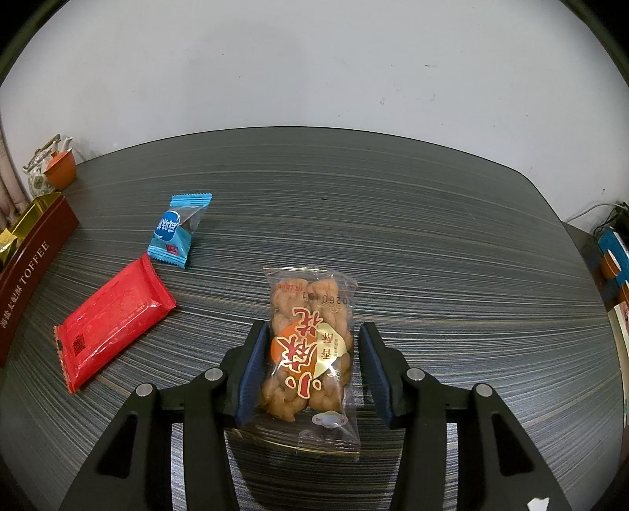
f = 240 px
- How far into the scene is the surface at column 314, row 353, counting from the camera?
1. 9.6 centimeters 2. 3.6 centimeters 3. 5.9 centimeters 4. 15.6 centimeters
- 1
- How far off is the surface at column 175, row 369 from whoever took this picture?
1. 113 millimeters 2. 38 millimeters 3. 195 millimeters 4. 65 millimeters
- 1
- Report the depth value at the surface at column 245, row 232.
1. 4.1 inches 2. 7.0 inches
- 2
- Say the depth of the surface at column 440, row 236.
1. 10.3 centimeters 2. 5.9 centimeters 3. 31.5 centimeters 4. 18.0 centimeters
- 4
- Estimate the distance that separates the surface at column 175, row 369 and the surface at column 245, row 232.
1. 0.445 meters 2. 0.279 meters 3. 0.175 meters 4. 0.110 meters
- 4
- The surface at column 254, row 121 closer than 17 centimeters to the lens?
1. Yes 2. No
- 2
